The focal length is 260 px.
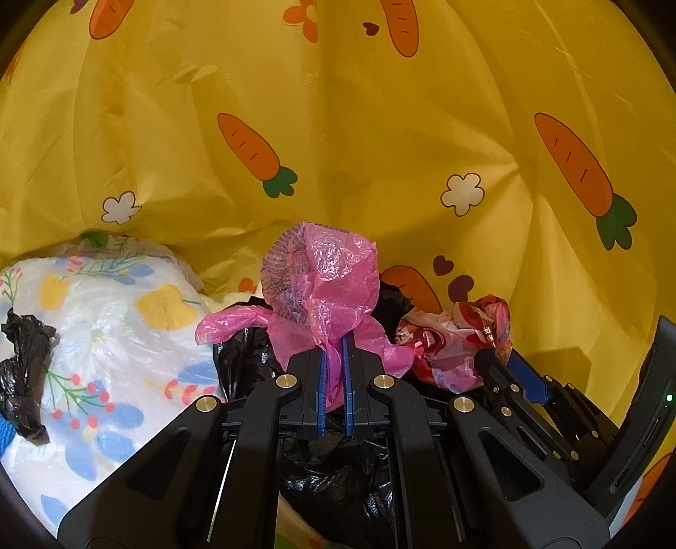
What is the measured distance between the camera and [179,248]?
390 mm

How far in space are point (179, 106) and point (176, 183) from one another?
125 mm

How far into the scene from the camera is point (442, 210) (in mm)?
352

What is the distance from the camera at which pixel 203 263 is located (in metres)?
0.448

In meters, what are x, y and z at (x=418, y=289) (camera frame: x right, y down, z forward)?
(0.145, 0.036, 0.431)

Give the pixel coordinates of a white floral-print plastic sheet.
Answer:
(105, 338)

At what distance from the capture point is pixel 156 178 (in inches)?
10.99

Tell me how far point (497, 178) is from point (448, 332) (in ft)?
0.897

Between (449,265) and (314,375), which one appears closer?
(314,375)

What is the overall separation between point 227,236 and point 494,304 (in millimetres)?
434

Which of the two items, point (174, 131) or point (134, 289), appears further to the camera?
point (174, 131)

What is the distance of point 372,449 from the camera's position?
13.2cm

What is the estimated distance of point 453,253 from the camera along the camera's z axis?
385 mm

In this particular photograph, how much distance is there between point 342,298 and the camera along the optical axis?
0.115 meters

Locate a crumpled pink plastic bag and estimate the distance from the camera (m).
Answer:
(323, 286), 0.109 m

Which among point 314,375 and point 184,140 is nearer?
point 314,375

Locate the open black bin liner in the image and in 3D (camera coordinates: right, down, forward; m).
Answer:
(338, 477), at (0.002, 0.149, 0.140)

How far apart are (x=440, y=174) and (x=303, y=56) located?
25.1cm

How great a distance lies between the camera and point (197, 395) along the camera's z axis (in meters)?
0.184

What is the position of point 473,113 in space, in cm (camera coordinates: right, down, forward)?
(19.4, -21.8, 27.4)
